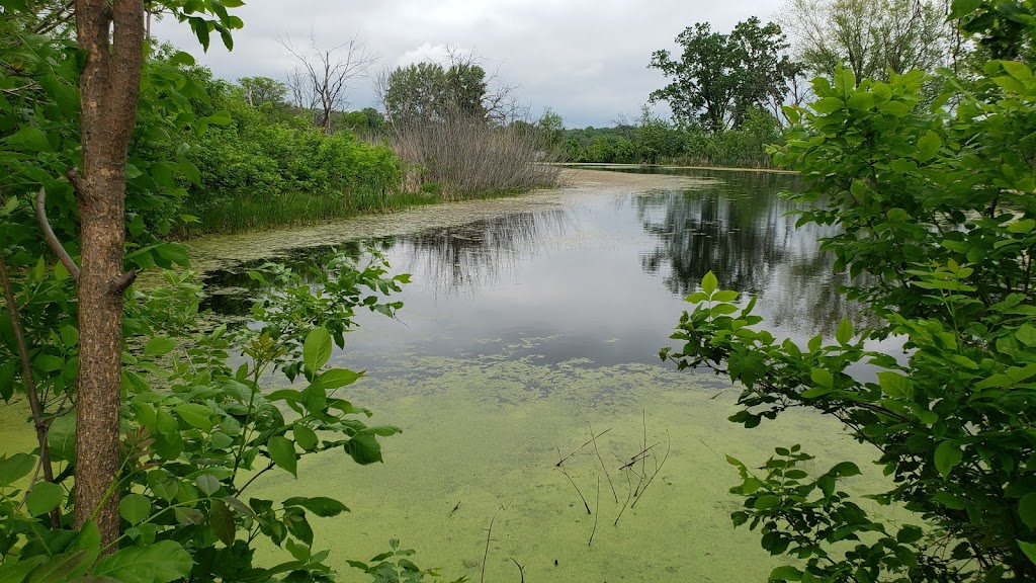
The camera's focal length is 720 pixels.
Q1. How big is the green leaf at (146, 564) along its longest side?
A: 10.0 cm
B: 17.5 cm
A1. A

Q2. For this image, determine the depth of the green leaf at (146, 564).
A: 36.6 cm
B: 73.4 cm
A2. B

